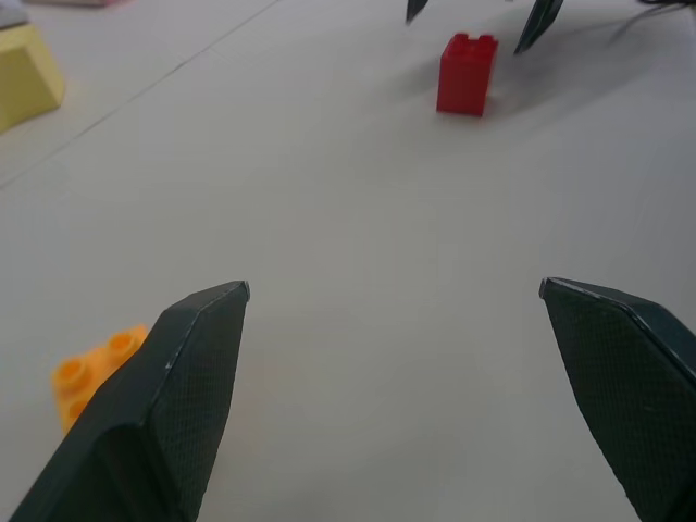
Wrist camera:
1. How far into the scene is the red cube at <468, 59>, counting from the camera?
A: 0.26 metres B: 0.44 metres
A
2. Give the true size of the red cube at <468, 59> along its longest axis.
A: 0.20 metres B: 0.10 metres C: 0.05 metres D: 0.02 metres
C
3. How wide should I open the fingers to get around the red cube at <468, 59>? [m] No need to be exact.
0.03 metres
